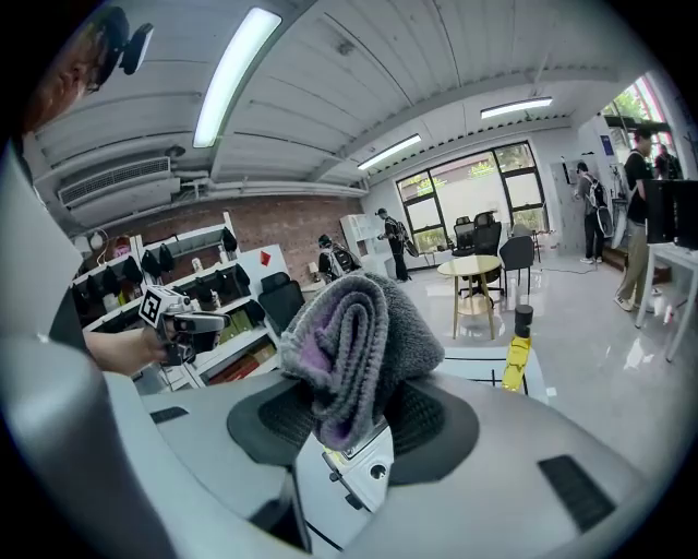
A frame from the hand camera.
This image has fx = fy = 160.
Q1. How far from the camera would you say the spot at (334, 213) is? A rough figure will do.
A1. 3.9 metres

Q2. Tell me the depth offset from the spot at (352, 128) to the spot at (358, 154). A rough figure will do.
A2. 0.9 metres

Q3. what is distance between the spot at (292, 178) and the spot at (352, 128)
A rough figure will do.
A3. 1.6 metres

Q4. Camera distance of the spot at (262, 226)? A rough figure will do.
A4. 2.5 metres

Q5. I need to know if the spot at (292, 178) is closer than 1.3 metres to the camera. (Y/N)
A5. N

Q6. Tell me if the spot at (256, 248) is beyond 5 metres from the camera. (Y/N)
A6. N

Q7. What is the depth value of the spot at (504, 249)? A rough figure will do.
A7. 1.5 metres

